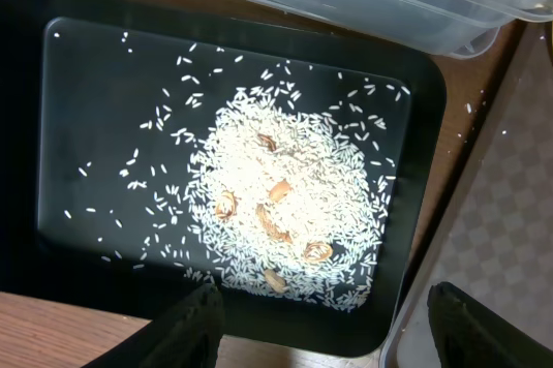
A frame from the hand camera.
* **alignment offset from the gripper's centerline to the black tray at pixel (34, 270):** left by 20.5 centimetres / down by 8.8 centimetres
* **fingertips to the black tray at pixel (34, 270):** 25.0 centimetres
